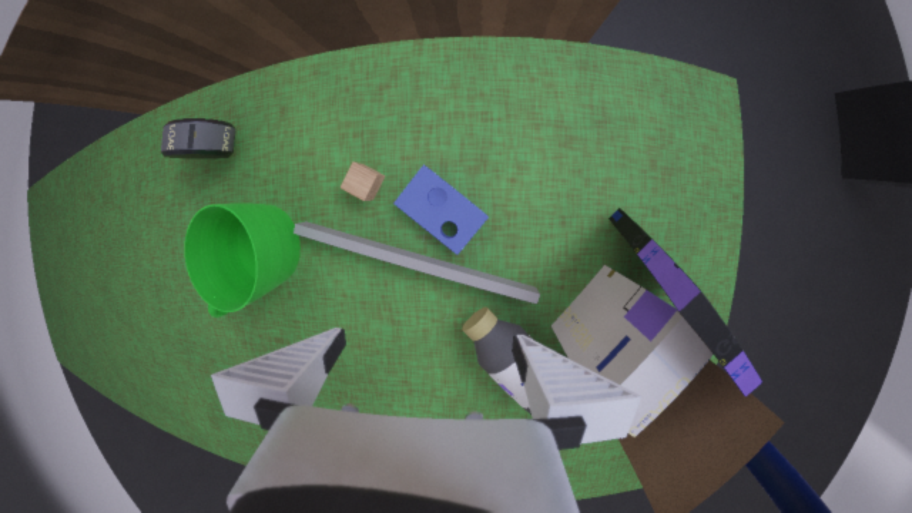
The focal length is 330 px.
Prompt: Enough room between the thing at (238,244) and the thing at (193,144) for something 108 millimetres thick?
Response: No

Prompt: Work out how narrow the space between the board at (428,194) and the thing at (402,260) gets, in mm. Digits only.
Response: 12

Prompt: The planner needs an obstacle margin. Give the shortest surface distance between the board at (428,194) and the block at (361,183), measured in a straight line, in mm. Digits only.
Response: 22

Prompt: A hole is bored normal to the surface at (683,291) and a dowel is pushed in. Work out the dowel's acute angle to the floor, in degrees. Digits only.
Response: 0

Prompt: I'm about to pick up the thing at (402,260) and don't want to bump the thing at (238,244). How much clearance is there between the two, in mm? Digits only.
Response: 7

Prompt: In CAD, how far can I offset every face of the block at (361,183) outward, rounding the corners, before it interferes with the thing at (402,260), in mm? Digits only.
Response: 38

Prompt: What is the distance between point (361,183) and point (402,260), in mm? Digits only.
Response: 77

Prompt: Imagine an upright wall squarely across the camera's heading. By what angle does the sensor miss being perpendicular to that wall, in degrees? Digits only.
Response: 11

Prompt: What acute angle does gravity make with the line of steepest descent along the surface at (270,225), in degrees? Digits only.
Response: 3

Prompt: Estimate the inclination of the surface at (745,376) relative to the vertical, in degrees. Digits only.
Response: 76

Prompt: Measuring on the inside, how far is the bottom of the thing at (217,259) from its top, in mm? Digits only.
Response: 79

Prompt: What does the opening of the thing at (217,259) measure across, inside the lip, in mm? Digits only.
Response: 94

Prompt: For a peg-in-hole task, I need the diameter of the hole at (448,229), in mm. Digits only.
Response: 16

